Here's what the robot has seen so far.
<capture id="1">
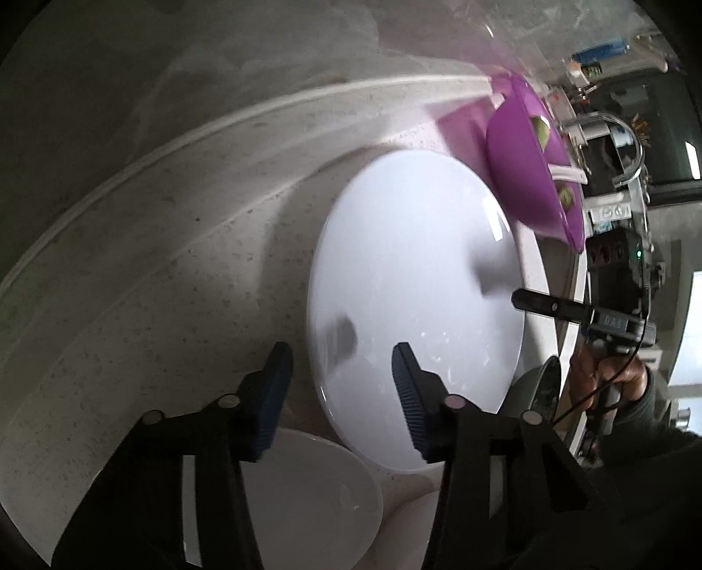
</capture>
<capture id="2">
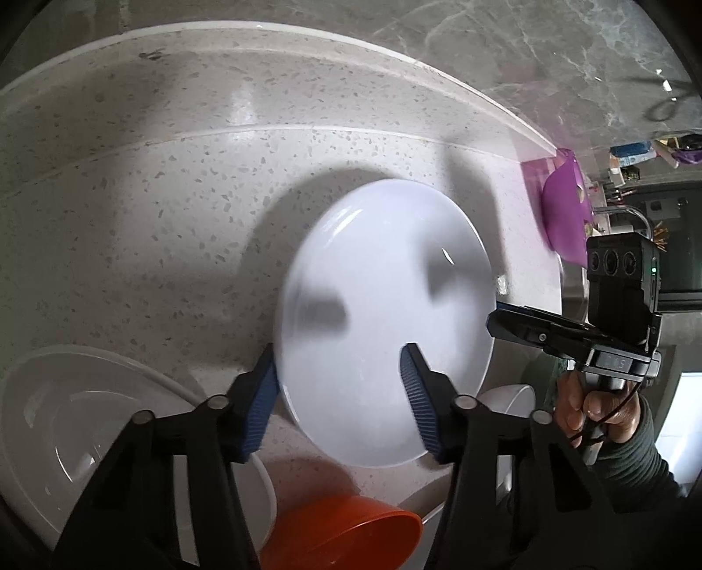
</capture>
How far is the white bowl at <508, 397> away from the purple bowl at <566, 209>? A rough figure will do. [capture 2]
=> 0.39 m
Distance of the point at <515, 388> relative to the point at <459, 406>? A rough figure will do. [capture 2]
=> 0.22 m
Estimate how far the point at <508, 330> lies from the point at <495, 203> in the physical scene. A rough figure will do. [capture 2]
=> 0.22 m
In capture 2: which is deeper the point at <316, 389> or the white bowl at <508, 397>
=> The white bowl at <508, 397>
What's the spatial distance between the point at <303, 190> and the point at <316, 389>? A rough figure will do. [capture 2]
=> 0.13 m
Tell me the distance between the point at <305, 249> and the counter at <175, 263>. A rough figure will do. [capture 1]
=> 0.07 m
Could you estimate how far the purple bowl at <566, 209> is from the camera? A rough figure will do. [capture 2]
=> 0.37 m
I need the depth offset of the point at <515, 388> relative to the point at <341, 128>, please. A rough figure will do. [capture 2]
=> 0.03 m
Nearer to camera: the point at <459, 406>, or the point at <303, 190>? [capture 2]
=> The point at <459, 406>
